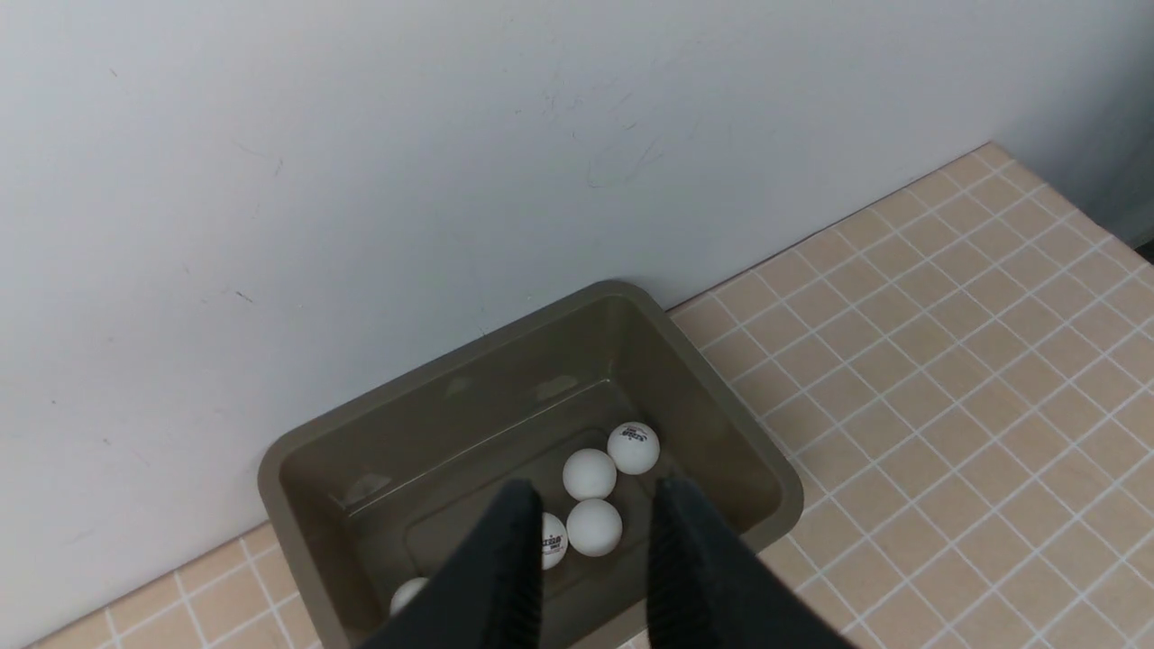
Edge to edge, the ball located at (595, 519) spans 1.5 in.
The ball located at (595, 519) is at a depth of 22.4 in.
